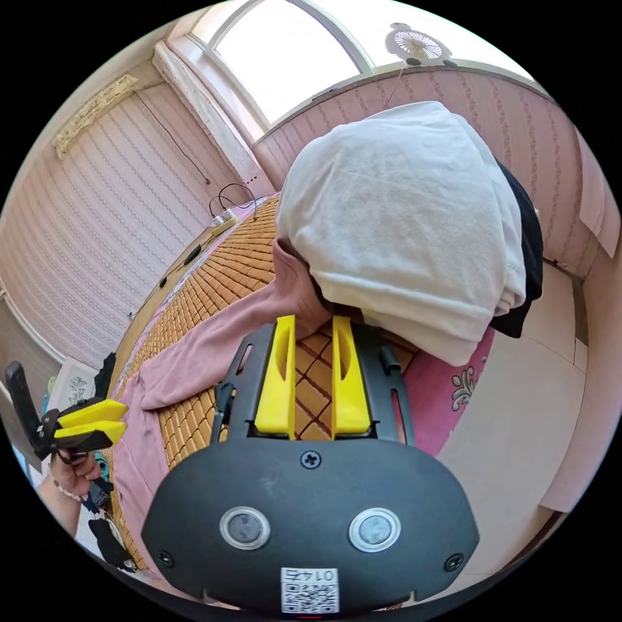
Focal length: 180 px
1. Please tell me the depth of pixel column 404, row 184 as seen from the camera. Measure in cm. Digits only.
10.3
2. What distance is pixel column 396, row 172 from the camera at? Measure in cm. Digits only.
10.7
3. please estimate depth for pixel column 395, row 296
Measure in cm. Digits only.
11.5
